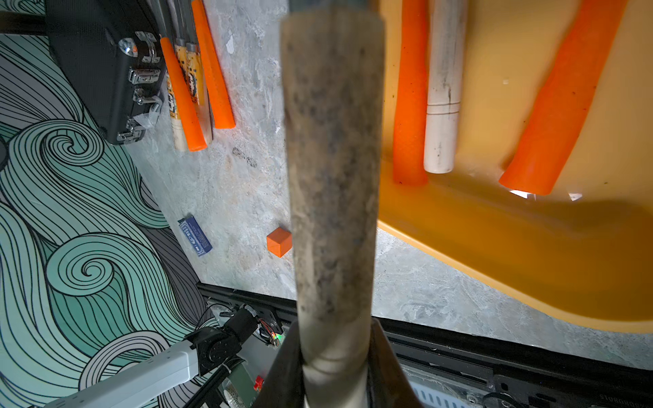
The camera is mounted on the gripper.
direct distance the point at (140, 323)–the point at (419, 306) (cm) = 77.7
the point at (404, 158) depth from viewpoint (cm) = 20.2
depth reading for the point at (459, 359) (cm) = 29.2
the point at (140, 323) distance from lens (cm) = 65.3
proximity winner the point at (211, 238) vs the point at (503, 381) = point at (503, 381)
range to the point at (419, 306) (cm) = 29.5
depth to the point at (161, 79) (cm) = 39.4
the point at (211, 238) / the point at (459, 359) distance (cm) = 53.6
